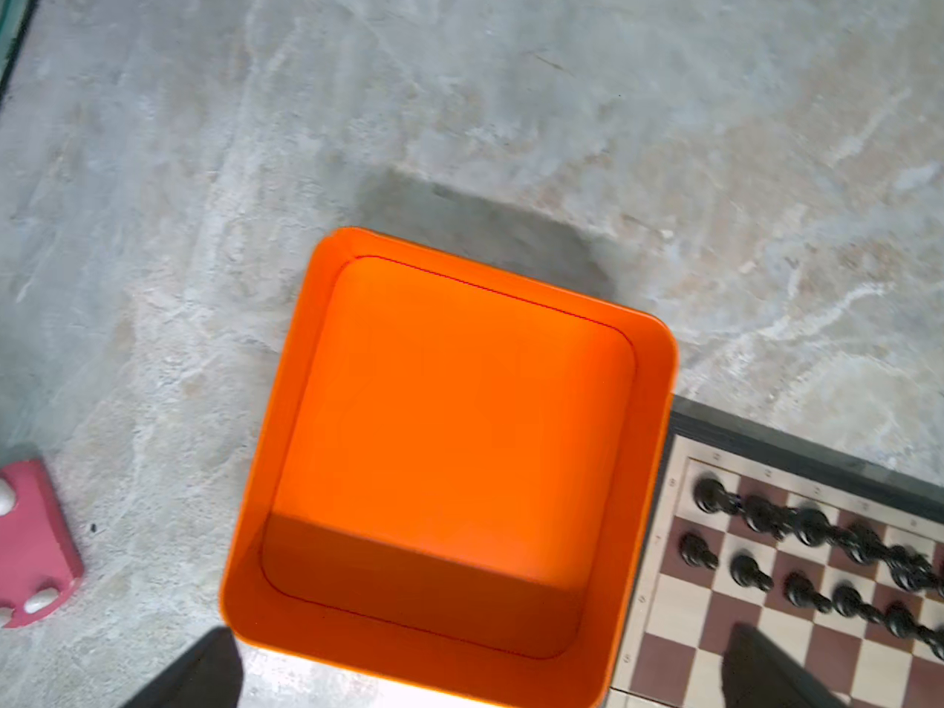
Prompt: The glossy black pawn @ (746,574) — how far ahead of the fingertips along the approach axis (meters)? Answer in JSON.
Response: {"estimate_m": 0.130}

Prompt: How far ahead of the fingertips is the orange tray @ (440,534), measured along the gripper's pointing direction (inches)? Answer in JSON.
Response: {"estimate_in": 5.9}

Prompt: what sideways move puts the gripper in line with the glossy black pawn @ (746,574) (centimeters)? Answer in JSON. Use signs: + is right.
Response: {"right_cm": 14.5}

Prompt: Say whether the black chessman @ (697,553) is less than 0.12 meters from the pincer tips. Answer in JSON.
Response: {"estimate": false}

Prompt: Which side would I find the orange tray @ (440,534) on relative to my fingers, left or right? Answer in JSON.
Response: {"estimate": "left"}

